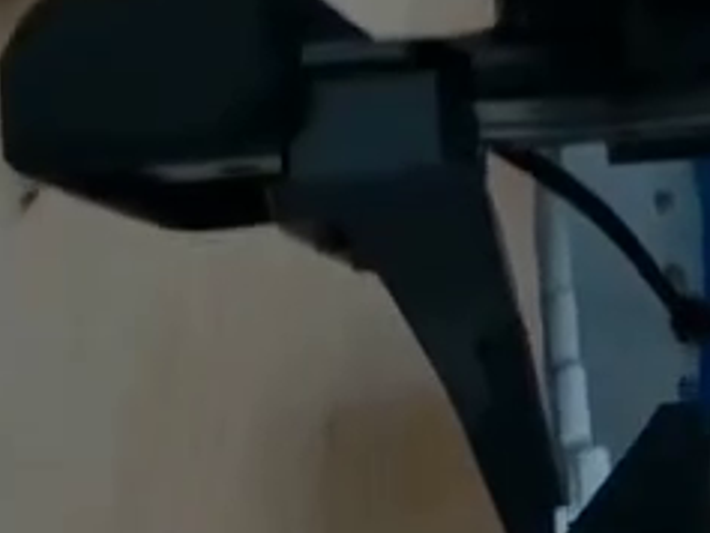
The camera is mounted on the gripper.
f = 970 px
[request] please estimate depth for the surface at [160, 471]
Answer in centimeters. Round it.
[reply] About 21 cm.
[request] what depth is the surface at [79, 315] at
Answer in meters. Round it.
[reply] About 0.24 m.
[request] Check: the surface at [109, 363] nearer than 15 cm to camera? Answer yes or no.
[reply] No.
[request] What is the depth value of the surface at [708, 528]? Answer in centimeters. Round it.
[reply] About 7 cm.
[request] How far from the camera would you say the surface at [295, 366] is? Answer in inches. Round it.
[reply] About 9 in.
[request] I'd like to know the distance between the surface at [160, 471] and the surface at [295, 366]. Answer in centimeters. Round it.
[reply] About 3 cm.
